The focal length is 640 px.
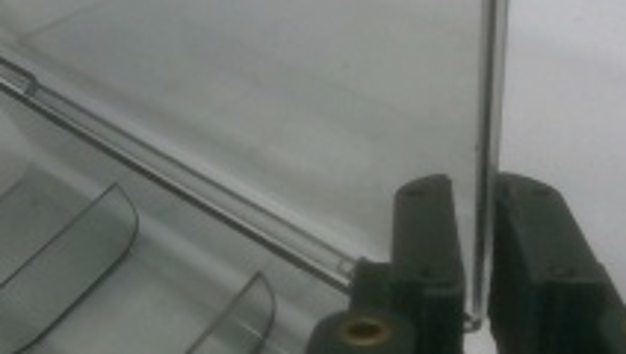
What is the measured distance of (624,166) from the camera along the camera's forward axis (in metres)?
0.195

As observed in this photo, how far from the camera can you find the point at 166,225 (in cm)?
21.7

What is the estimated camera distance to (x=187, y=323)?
7.62 inches

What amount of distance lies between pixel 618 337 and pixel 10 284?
0.196 meters

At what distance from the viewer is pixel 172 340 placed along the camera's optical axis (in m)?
0.191

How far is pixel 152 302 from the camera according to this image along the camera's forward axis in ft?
0.658

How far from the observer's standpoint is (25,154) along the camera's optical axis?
245 mm

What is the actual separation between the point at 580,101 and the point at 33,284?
0.189m

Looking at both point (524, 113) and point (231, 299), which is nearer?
point (231, 299)

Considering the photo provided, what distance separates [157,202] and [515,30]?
14.7 centimetres

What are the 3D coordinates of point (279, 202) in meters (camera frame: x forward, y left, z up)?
(0.153, 0.007, -0.006)

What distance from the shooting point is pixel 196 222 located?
0.214 metres

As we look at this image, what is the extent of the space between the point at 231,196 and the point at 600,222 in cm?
10.9

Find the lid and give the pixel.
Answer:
(234, 22)

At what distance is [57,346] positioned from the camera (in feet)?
0.649

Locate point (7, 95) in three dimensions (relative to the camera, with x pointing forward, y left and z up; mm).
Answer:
(208, 90, 24)
